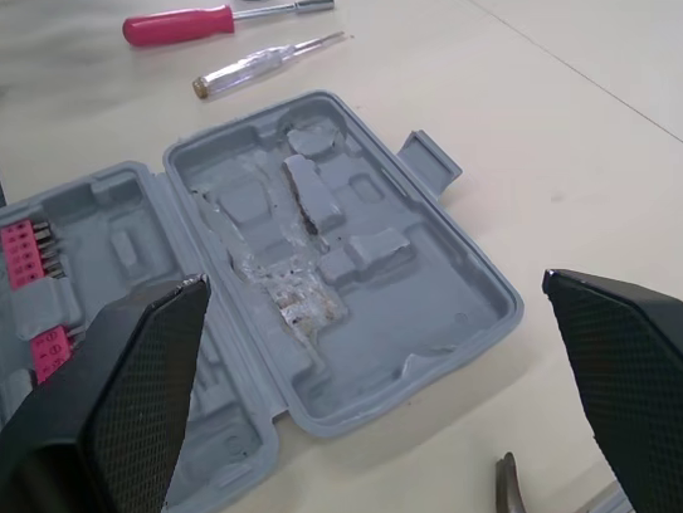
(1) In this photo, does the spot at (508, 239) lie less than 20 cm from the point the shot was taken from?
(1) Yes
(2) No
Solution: 2
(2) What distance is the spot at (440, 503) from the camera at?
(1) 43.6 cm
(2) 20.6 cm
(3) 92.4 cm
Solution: 2
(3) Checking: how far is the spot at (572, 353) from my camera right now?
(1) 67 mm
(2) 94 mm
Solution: 2
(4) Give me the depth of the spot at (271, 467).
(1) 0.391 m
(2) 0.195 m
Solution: 2
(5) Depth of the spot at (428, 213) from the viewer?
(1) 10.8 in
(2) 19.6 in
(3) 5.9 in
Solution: 1
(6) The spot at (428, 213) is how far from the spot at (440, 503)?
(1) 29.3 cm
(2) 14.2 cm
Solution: 2
